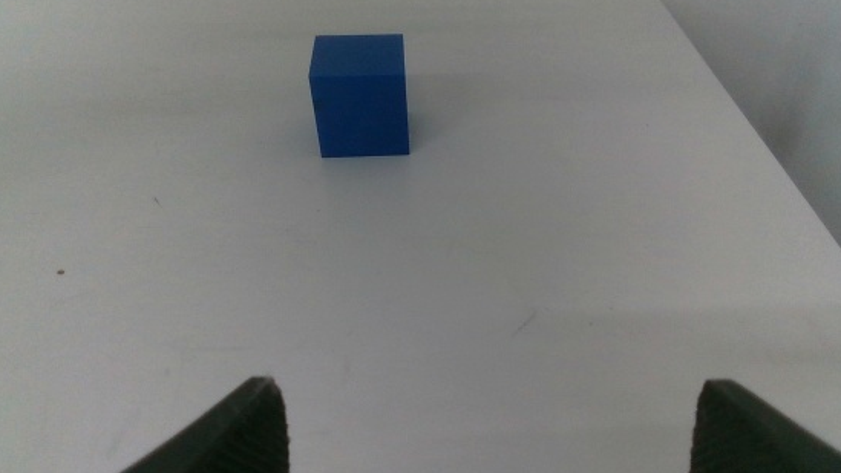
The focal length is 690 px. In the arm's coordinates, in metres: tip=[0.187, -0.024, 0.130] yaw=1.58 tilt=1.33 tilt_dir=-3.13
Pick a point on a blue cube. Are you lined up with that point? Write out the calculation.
Blue cube: pixel (359, 61)
Spot straight below the gripper: below the image
Error right in the image ≈ -0.058 m
Error up in the image ≈ 0.289 m
Image right, in the arm's axes = (cos(yaw), sin(yaw)) = (cos(1.58), sin(1.58)) = (-0.009, 1.000)
Image up, in the arm's axes = (-sin(yaw), cos(yaw)) = (-1.000, -0.009)
Move = error right × image right + error up × image up = -0.058 × (-0.009, 1.000) + 0.289 × (-1.000, -0.009) = (-0.288, -0.061) m
New position = tip + move = (0.187, -0.024) + (-0.288, -0.061) = (-0.101, -0.085) m
Distance to move = √((-0.288)² + (-0.061)²) = 0.294 m
Lined up (within 0.02 m)? 0.294 ≥ 0.02, so no
